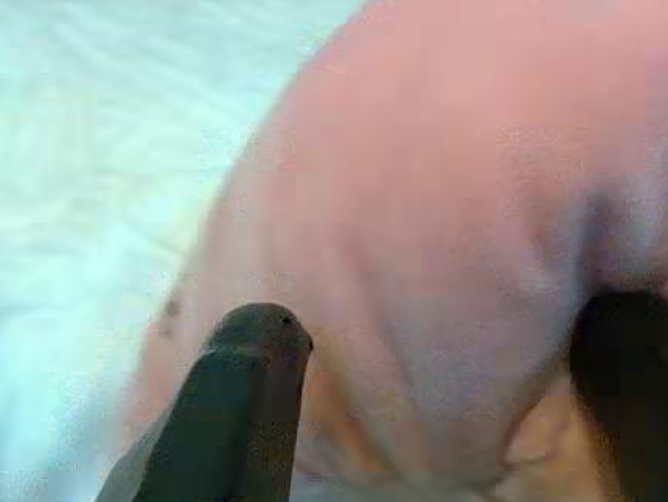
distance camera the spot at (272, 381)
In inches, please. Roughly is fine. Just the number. 3
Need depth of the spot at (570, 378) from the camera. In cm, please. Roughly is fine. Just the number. 10
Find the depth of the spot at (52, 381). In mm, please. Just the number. 261
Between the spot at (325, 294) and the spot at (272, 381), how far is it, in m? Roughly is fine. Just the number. 0.03
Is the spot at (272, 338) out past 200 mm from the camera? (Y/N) N
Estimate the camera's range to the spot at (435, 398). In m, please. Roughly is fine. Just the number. 0.09
